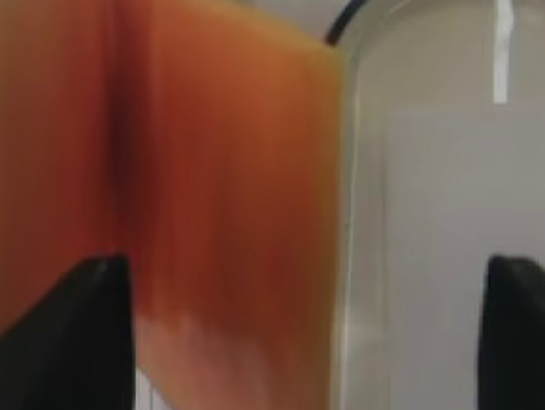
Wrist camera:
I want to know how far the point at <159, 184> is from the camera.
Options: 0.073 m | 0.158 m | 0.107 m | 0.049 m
0.158 m
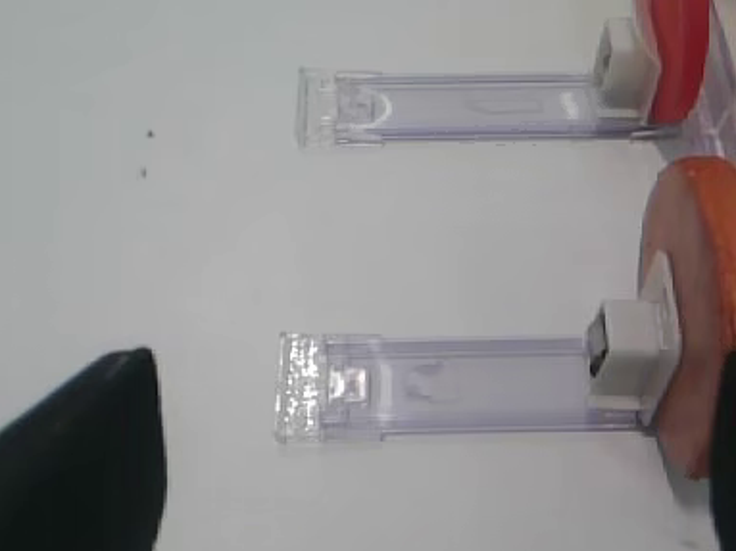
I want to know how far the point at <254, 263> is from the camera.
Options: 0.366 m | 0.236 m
0.366 m
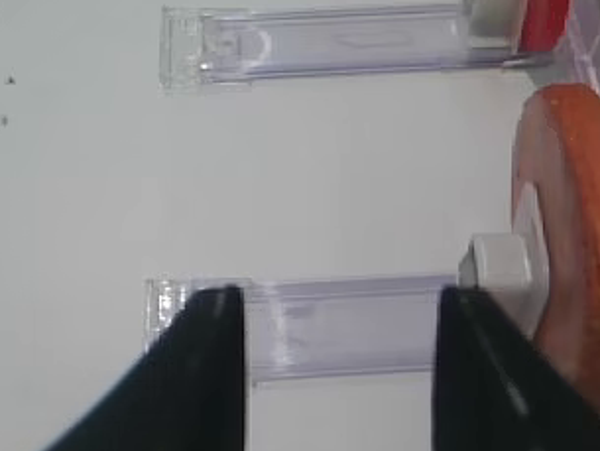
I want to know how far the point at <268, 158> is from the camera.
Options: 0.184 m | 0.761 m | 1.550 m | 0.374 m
0.374 m
